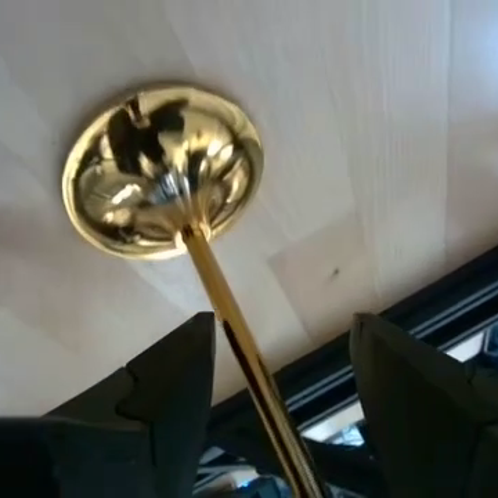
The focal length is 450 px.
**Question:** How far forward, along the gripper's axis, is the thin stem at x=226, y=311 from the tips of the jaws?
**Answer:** roughly 20 millimeters

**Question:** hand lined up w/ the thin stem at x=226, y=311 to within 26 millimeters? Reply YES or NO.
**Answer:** YES

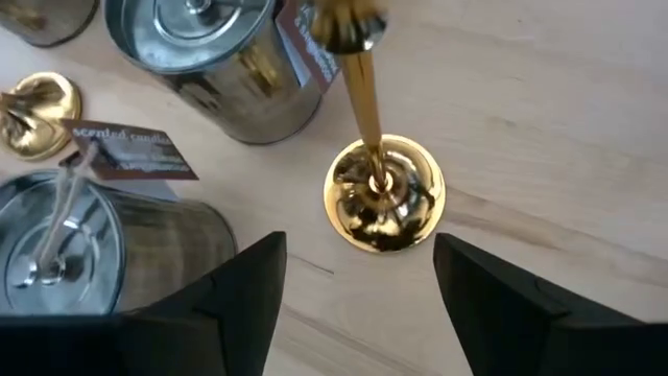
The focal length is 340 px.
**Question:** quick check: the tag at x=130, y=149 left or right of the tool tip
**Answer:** left

